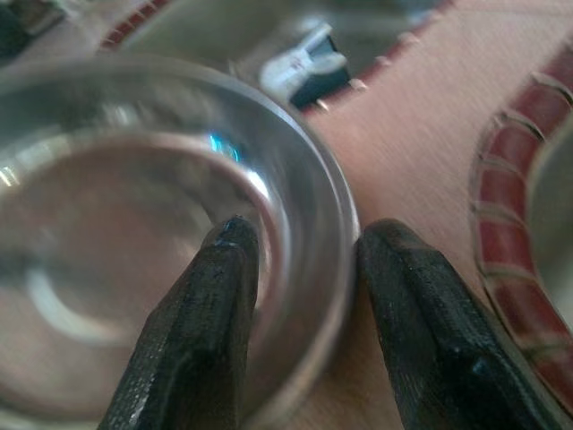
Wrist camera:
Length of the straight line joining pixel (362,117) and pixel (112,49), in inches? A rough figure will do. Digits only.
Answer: 16
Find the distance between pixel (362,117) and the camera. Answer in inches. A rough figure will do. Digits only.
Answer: 6
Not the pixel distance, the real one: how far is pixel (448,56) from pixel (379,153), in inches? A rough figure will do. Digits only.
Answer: 2
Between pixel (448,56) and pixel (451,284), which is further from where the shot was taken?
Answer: pixel (448,56)
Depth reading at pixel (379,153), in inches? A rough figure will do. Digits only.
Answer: 5
